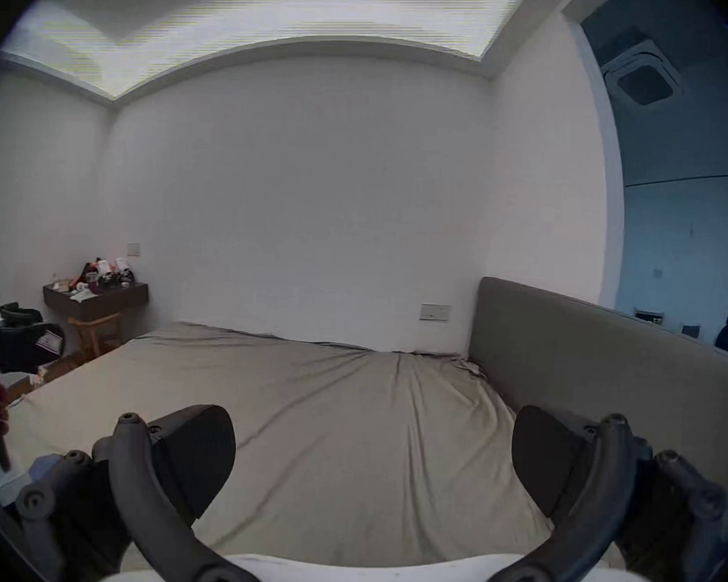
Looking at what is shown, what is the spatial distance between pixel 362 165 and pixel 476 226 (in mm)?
734

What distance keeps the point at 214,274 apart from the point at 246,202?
0.486 metres

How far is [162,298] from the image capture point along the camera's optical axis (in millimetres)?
1404

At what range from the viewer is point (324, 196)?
130.1 cm

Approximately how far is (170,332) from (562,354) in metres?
1.929

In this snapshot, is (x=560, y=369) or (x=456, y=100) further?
(x=456, y=100)

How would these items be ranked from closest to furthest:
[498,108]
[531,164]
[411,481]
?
1. [411,481]
2. [531,164]
3. [498,108]

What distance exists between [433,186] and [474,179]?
0.262 m

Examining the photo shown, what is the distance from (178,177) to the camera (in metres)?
1.264

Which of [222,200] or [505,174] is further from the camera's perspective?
[222,200]

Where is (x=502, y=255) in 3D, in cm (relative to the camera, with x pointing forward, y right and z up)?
(118.7, 73.6, 18.8)

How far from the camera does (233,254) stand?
4.446 feet

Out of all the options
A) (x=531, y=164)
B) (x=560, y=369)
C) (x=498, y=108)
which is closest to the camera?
(x=560, y=369)

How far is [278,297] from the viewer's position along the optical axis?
139.8cm

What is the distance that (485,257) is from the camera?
134.9 centimetres

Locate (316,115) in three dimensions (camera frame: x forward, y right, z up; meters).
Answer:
(1.214, -0.285, 1.029)

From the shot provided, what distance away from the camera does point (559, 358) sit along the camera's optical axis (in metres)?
0.628

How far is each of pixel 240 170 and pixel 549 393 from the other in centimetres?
184.8

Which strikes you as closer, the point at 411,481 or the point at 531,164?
the point at 411,481

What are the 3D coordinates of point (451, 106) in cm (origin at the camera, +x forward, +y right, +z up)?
(119.1, 52.6, 113.5)

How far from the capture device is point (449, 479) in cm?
52.5

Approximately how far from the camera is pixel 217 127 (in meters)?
1.212

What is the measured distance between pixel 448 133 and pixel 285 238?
1136 mm
